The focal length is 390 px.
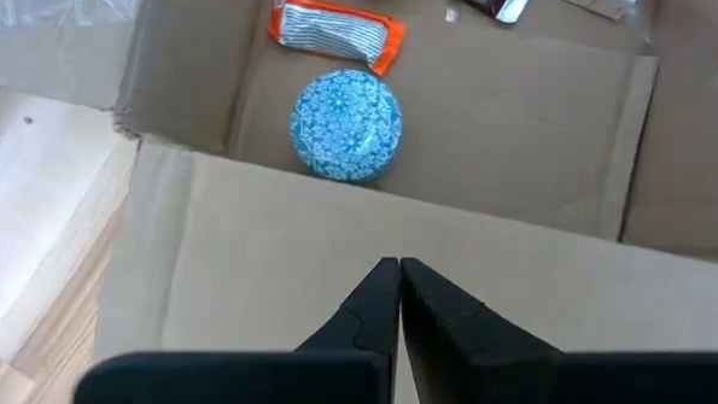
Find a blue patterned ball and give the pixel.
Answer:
(346, 124)

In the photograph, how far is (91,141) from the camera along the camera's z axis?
0.267 meters

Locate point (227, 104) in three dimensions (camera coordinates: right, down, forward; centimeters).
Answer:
(-8.4, -6.2, 25.1)

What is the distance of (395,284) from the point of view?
8.5 cm

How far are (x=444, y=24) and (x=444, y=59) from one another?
24 mm

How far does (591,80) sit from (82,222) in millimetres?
351

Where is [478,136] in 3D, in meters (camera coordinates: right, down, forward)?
(0.078, -0.042, 0.254)

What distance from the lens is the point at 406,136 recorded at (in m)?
0.257

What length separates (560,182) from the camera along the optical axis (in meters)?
0.249

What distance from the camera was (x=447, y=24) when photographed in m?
0.262

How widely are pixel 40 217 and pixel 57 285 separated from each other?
0.047 meters

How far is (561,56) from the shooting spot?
0.841 feet

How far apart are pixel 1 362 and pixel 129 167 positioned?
151 mm

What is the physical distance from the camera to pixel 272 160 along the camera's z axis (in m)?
0.255

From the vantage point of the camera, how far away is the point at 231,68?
249 millimetres

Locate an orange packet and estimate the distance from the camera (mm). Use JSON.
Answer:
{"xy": [336, 30], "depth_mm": 254}
